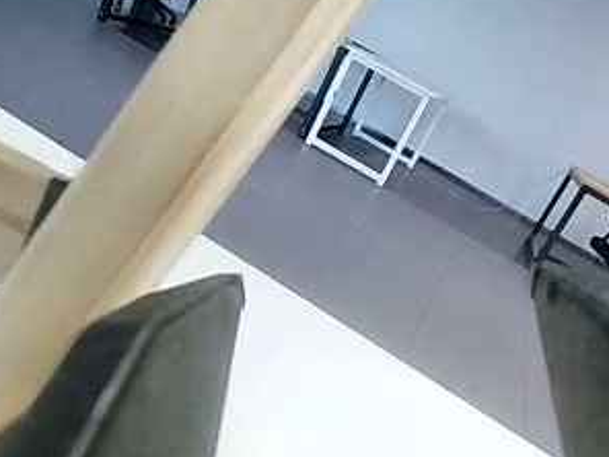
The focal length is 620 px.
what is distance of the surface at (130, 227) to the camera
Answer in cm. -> 9.4
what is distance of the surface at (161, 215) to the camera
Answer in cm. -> 9.4
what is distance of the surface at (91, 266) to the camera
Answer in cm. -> 9.5
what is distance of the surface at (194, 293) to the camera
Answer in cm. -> 9.2
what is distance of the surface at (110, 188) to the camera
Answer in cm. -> 9.5
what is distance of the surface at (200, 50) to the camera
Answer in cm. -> 9.3
